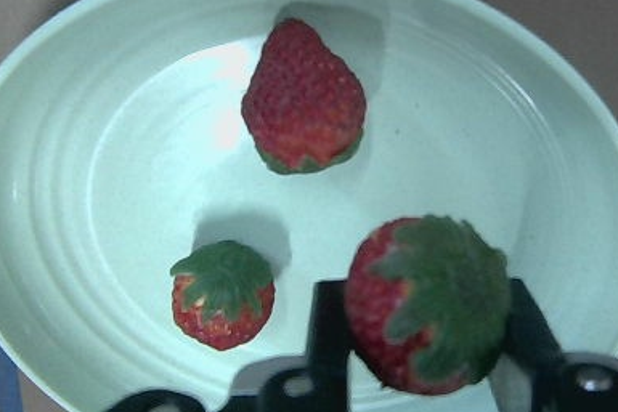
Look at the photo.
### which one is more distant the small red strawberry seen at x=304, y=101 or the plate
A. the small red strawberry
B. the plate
B

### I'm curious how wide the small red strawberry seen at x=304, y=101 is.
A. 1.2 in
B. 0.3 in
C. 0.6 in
A

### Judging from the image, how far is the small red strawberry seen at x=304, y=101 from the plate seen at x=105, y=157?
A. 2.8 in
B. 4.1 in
A

